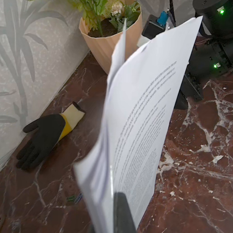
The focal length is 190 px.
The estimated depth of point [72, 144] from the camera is 57.5 centimeters.
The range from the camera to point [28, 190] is 54.0 centimeters.
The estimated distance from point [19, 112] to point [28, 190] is 23.3 centimeters.
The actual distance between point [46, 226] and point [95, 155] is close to 49.7 centimeters.
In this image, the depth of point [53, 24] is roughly 62.4 centimeters.
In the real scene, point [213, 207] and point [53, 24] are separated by 67.8 centimeters, point to point.
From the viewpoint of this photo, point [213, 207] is 41.8 centimeters away.
